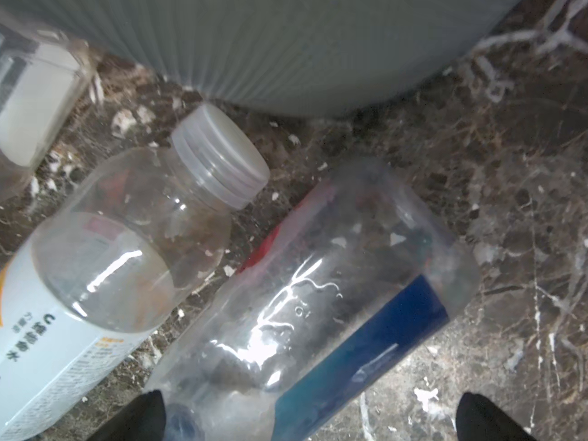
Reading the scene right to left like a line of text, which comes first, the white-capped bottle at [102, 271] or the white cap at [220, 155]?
the white cap
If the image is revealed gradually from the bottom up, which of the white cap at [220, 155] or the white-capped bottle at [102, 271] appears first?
the white-capped bottle
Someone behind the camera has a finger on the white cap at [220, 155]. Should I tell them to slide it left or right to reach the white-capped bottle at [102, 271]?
left
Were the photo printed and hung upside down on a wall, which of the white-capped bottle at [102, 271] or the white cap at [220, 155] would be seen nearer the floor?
the white cap
